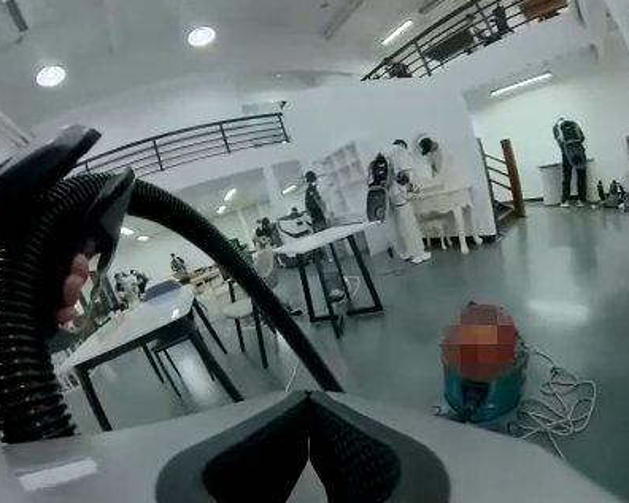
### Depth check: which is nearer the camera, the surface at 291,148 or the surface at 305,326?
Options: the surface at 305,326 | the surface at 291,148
the surface at 305,326

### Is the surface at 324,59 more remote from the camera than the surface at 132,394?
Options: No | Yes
Yes

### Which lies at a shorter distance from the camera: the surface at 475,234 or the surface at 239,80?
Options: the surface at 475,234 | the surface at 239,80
the surface at 475,234

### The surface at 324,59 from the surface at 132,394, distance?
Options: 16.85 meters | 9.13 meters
9.13 meters

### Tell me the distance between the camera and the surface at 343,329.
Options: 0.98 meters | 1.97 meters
1.97 meters

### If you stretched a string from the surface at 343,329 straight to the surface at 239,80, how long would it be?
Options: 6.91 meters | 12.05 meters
6.91 meters

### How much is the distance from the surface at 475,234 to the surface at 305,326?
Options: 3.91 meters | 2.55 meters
2.55 meters

